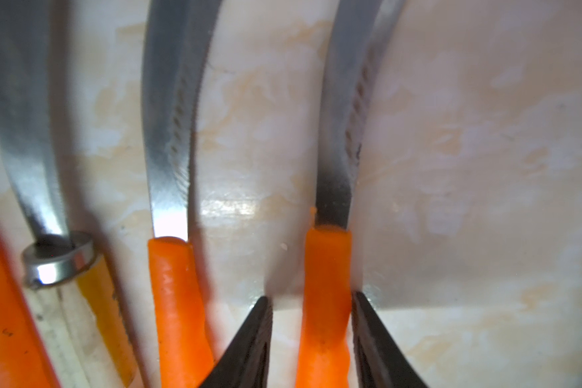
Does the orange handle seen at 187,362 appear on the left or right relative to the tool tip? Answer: left
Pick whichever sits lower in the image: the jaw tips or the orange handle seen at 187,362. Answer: the orange handle seen at 187,362
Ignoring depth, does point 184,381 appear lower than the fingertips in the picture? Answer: yes
